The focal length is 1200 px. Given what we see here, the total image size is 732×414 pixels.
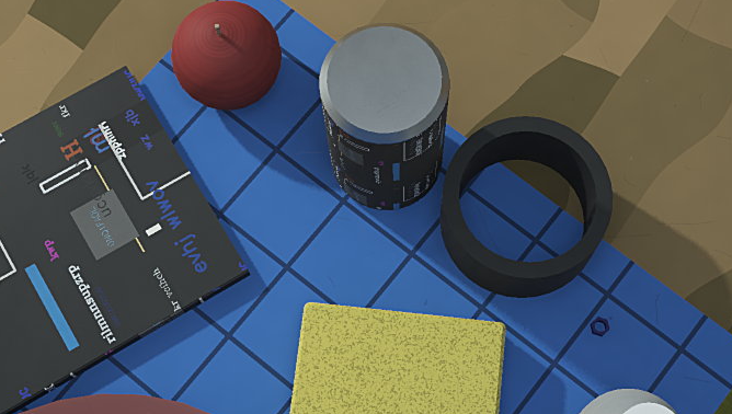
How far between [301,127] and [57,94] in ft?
0.497

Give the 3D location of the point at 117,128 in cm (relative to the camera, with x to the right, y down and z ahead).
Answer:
(-14.8, -4.7, 72.3)

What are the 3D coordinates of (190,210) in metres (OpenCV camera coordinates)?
(-0.103, 0.002, 0.706)

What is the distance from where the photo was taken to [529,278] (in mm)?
650

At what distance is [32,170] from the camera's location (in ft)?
2.350

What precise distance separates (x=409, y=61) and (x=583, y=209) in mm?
163

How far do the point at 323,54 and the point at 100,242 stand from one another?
6.96 inches

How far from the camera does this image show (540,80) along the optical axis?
2.416 feet

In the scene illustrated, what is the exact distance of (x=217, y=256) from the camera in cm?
69.7

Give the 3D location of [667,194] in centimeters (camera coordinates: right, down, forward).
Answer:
(18.0, -0.8, 71.3)

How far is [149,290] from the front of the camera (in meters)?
0.693

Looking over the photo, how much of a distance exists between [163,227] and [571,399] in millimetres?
254

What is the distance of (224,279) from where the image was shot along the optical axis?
693 millimetres

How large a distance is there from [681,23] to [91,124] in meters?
0.366

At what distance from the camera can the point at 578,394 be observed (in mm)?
678

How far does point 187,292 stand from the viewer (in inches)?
27.23

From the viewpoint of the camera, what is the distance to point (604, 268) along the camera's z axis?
27.51 inches
